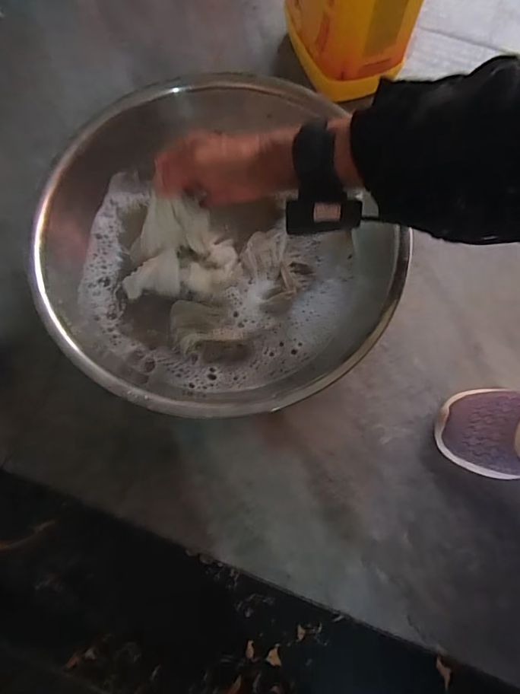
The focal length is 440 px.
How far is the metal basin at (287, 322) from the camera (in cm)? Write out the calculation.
Opposite edges: (31, 246), (412, 246)
True size ≈ 44.3 cm
Size in pixels = 412 - 31 = 381 px
Distance from the camera = focal length * true size / size in pixels = 440 * 44.3 / 381 = 51.2 cm
